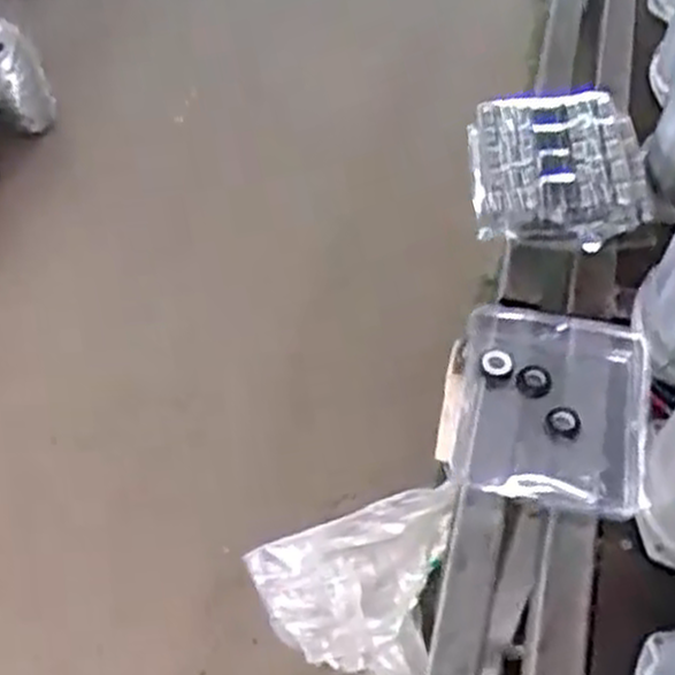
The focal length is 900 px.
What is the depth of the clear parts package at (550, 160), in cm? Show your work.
Opposite edges: (471, 173), (646, 173)
Actual size ≈ 17.0 cm
Size in pixels = 646 − 471 = 175 px
Distance from the camera = focal length × actual size / size in pixels = 900 × 17.0 / 175 = 87.4 cm
